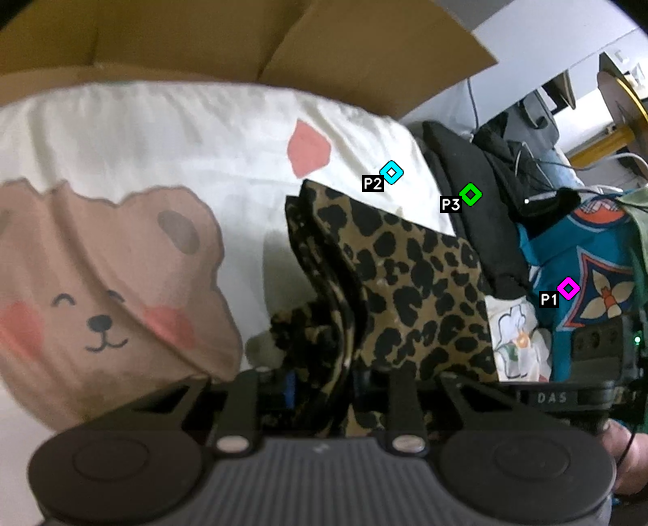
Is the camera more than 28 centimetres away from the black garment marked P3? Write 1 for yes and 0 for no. 1
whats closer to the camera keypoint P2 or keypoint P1 keypoint P2
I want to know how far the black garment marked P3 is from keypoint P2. 13.7 centimetres
